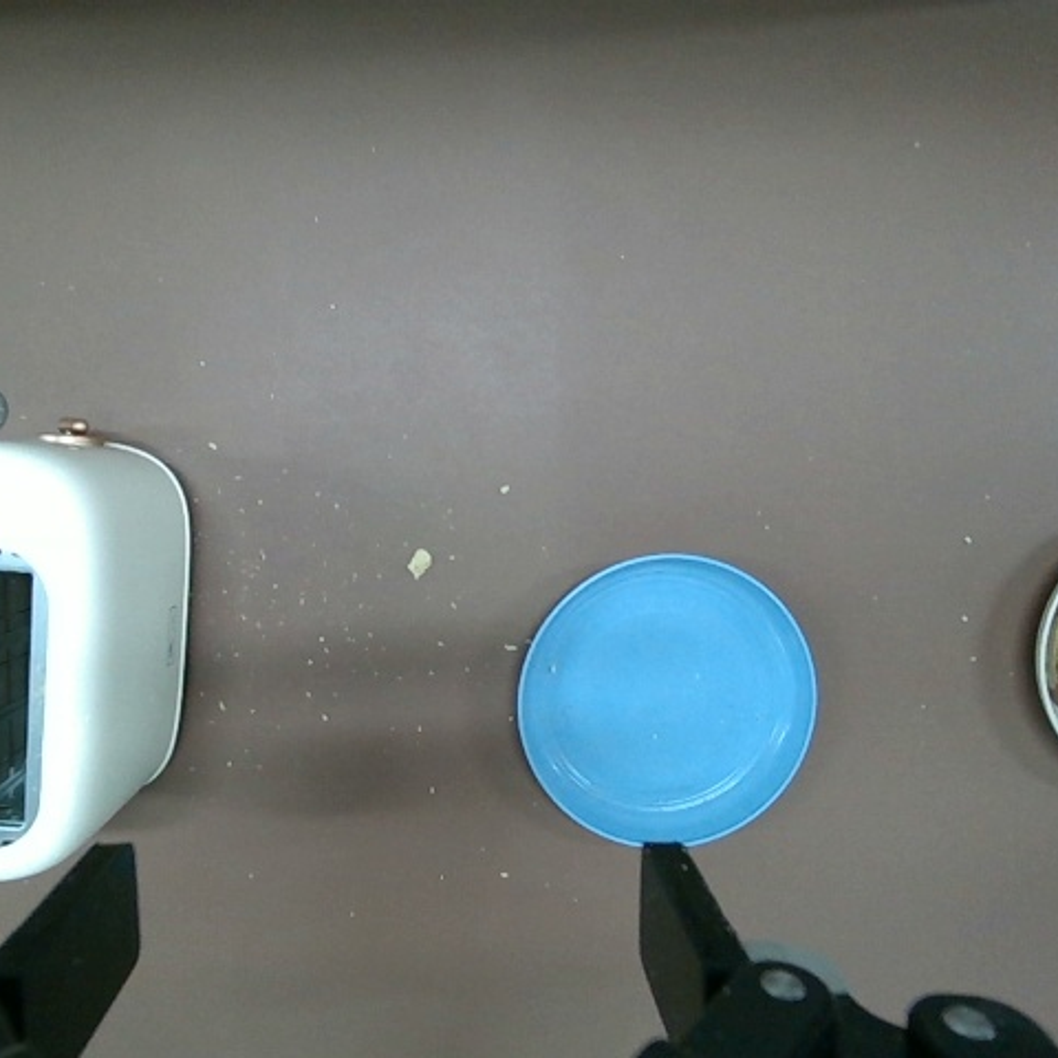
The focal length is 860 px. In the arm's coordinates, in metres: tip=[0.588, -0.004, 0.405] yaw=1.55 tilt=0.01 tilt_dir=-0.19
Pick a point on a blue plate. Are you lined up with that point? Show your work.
Blue plate: at (666, 693)
Spot straight below the gripper: (433, 568)
Offset right in the image ≈ 0.156 m
Offset up in the image ≈ -0.088 m
Image right, in the arm's axes = (cos(yaw), sin(yaw)) = (cos(1.55), sin(1.55)) = (0.021, 1.000)
Image up, in the arm's axes = (-sin(yaw), cos(yaw)) = (-1.000, 0.021)
Move = offset right * image right + offset up * image up = 0.156 * (0.021, 1.000) + (-0.088) * (-1.000, 0.021) = (0.091, 0.154) m
Goal = tip + move = (0.588, -0.004) + (0.091, 0.154) = (0.679, 0.150) m
Length of the move = sqrt(0.091^2 + 0.154^2) = 0.179 m
Lined up (within 0.02 m)? 0.179 >= 0.02, so no
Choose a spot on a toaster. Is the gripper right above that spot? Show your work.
Toaster: at (5, 649)
Spot straight below the gripper: (433, 568)
Offset right in the image ≈ -0.215 m
Offset up in the image ≈ -0.016 m
Image right, in the arm's axes = (cos(yaw), sin(yaw)) = (cos(1.55), sin(1.55)) = (0.021, 1.000)
Image up, in the arm's axes = (-sin(yaw), cos(yaw)) = (-1.000, 0.021)
Move = offset right * image right + offset up * image up = -0.215 * (0.021, 1.000) + (-0.016) * (-1.000, 0.021) = (0.011, -0.215) m
Goal = tip + move = (0.588, -0.004) + (0.011, -0.215) = (0.599, -0.219) m
Length of the move = sqrt(0.011^2 + (-0.215)^2) = 0.215 m
Lined up (within 0.02 m)? 0.215 >= 0.02, so no
